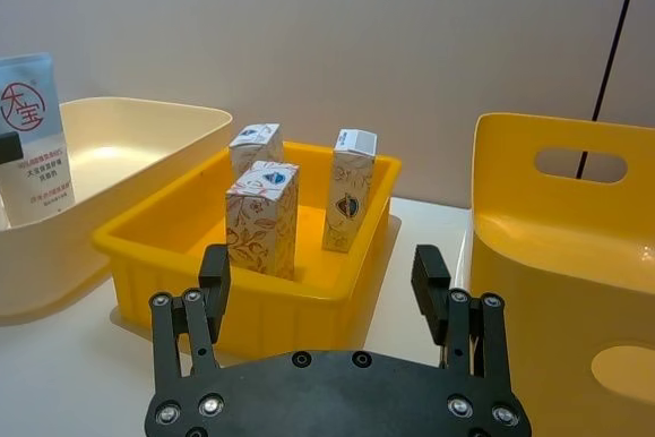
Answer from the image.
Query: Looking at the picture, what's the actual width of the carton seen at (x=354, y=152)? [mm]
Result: Roughly 33 millimeters.
